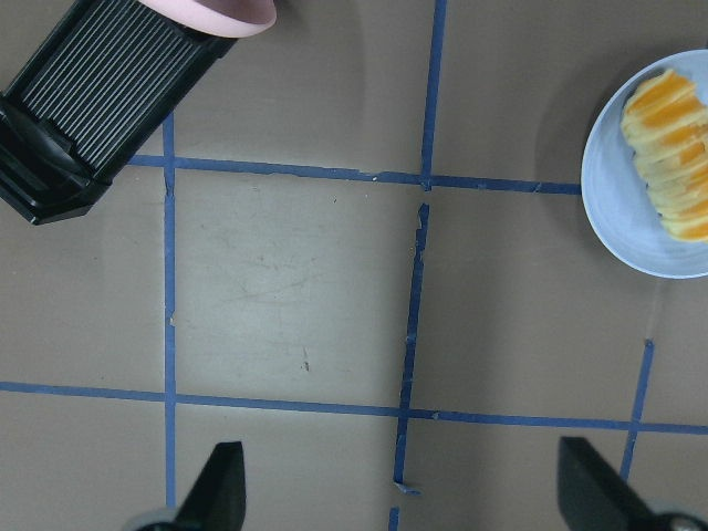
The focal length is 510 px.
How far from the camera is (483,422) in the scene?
533mm

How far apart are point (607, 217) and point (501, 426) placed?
0.23 m

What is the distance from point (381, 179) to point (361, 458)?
0.29m

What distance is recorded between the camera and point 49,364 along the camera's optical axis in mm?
520

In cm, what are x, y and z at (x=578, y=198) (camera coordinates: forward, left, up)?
(48.4, -20.9, 6.5)

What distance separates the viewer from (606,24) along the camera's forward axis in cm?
45.1

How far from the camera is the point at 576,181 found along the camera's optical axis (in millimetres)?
481

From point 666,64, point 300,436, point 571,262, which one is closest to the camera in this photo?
point 666,64

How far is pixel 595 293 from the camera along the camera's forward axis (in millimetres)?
504

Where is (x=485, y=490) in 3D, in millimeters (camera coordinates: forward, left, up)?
(550, -137, -239)

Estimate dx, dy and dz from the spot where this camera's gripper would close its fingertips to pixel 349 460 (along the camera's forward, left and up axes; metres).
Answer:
(0.383, 0.021, -0.147)

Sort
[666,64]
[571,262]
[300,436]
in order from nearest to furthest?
[666,64]
[571,262]
[300,436]

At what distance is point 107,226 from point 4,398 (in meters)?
0.22

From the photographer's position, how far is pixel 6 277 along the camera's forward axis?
1.641 feet

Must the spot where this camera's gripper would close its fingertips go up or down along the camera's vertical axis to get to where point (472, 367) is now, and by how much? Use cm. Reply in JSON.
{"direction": "down", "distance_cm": 4.4}

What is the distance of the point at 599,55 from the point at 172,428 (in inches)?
21.61

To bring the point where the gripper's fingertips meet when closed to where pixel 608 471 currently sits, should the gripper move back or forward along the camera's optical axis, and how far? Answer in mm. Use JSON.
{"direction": "back", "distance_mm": 38}

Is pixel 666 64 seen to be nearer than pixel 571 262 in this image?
Yes

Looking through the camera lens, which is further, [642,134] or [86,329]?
[86,329]

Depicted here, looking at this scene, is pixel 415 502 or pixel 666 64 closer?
pixel 666 64

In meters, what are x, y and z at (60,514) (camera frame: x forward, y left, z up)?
(0.558, 0.324, -0.271)

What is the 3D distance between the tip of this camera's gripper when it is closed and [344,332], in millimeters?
353

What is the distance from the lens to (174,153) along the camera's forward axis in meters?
0.47

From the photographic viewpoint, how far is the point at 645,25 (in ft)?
1.48

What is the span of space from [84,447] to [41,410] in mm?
58

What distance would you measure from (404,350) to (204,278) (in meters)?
0.21

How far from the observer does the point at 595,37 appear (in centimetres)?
45.3
